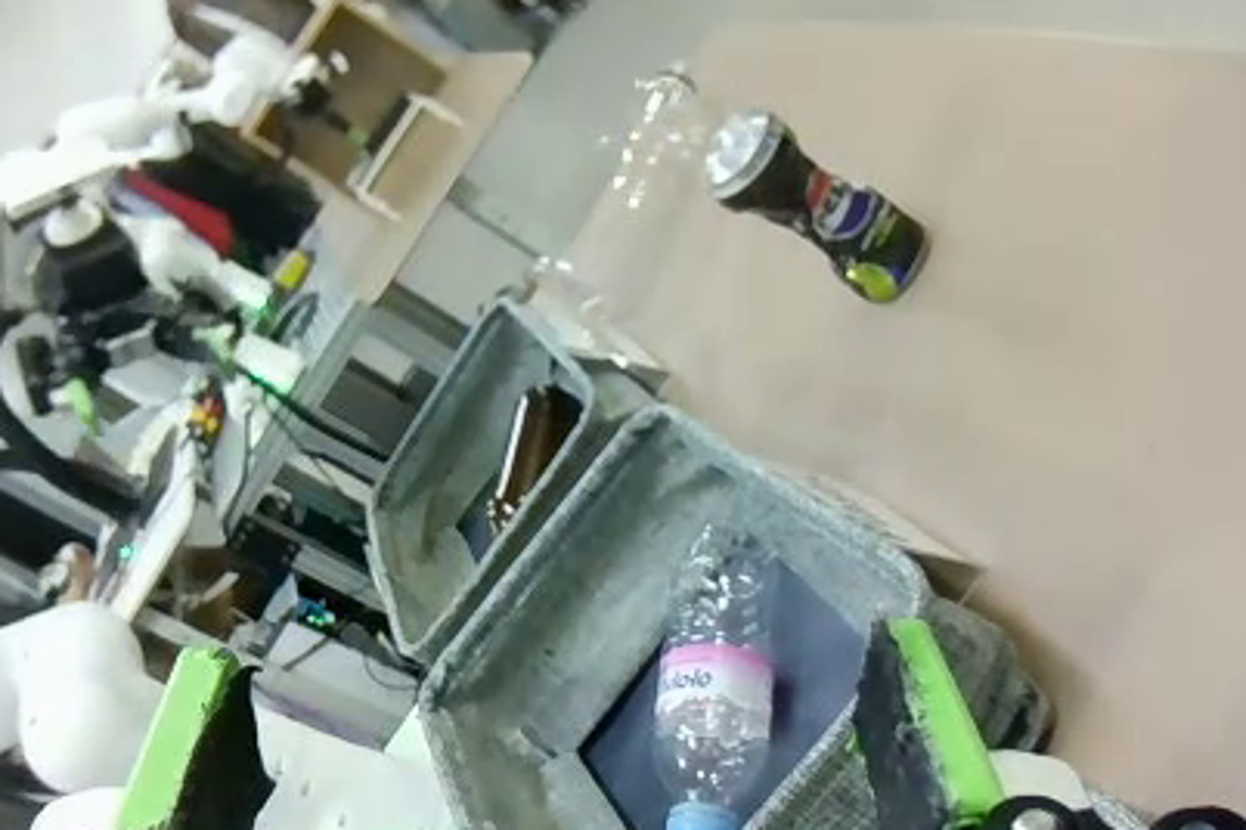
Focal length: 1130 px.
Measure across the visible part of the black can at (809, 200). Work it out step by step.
True span ≈ 13.8 cm
Edges: (714, 137), (916, 271)
Apparent span = √((916 - 714)² + (271 - 137)²) = 242 px
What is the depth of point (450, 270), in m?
2.958
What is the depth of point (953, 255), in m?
0.596
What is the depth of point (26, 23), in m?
4.582
